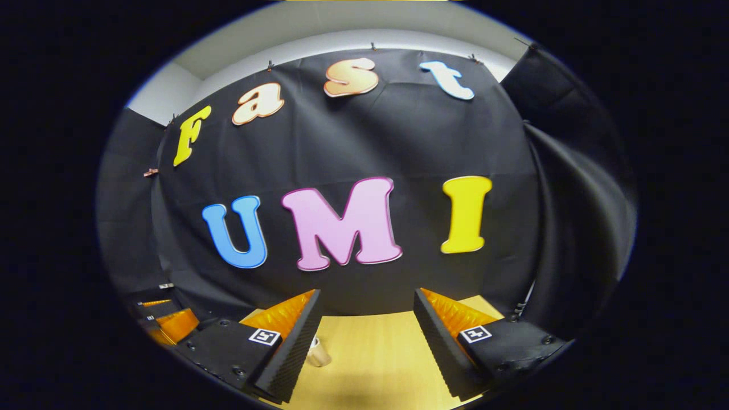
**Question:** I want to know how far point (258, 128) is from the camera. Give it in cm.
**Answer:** Looks like 54.3 cm.

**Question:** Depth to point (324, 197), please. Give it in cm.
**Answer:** It's 56.0 cm away.

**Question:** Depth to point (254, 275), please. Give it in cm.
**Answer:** 60.7 cm or so.

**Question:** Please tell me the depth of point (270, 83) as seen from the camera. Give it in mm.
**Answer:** Looks like 535 mm.

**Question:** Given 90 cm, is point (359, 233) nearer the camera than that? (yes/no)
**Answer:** Yes

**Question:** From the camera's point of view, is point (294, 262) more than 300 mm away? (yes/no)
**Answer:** Yes

